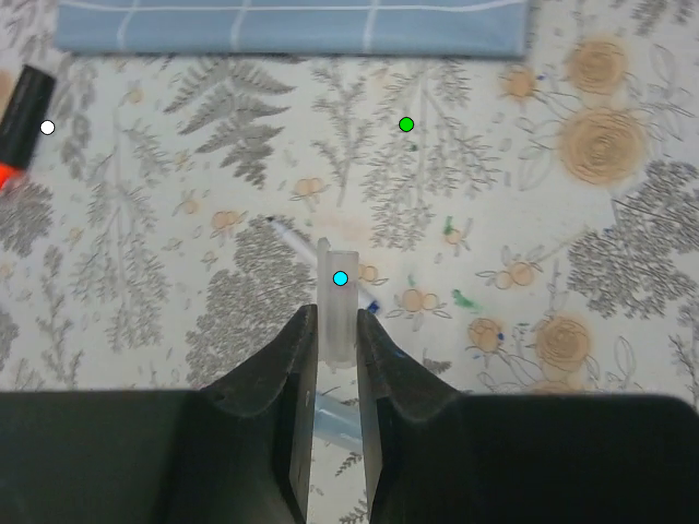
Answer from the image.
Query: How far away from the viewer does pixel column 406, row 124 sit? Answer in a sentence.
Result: From the viewpoint of this photo, pixel column 406, row 124 is 24.6 cm away.
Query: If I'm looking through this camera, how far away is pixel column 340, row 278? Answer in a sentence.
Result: From the lens, pixel column 340, row 278 is about 14.4 cm away.
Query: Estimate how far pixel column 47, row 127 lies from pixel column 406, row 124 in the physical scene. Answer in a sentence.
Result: Pixel column 406, row 124 and pixel column 47, row 127 are 26.2 cm apart.
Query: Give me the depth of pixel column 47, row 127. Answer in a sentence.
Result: Pixel column 47, row 127 appears at a camera distance of 31.0 cm.
